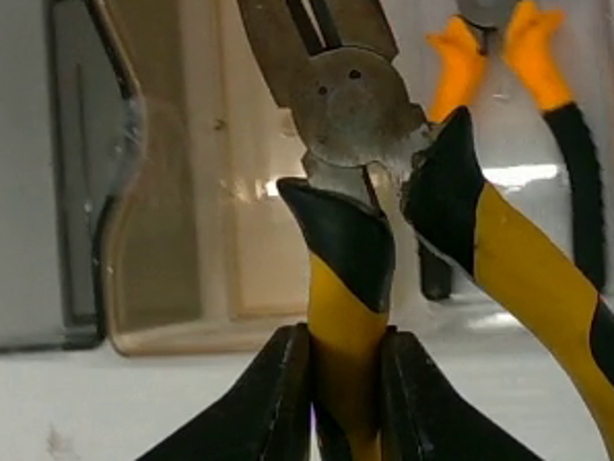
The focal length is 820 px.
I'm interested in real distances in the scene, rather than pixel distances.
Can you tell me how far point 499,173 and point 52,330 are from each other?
0.19m

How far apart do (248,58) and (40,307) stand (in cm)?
13.4

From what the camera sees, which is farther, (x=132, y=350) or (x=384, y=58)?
(x=132, y=350)

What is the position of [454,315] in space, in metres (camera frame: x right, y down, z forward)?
(0.052, 0.030, 0.281)

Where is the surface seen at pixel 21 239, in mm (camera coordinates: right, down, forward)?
(-116, 4, 337)

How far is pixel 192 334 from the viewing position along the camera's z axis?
0.31 m

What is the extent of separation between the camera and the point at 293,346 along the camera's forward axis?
0.13m

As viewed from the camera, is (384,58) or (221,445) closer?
(221,445)

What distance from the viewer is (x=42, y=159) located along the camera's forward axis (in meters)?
0.35

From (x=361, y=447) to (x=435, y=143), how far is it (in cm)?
5.2

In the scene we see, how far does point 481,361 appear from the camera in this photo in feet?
0.91

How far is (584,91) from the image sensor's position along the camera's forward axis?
264mm

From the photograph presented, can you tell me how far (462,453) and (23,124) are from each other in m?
0.30

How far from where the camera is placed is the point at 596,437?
26.0cm

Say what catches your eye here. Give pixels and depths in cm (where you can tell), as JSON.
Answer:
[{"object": "clear bin", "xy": [600, 52]}, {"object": "orange-tinted bin", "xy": [157, 52], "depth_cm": 30.7}]

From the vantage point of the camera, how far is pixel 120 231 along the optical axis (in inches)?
10.74

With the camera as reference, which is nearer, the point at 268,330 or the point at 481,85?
the point at 481,85

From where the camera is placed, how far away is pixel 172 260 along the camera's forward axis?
30.3cm
